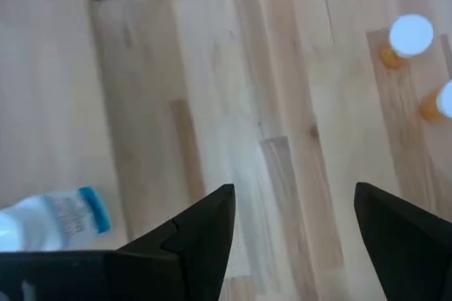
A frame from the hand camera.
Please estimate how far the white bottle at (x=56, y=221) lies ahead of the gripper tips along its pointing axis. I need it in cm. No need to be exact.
8 centimetres.
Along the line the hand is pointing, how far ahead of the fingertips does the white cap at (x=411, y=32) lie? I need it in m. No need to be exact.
0.24 metres.
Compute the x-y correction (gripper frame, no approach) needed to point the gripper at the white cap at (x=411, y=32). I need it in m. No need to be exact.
Right by 0.15 metres, up by 0.07 metres.
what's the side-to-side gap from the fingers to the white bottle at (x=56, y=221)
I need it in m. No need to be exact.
Left by 0.17 metres.
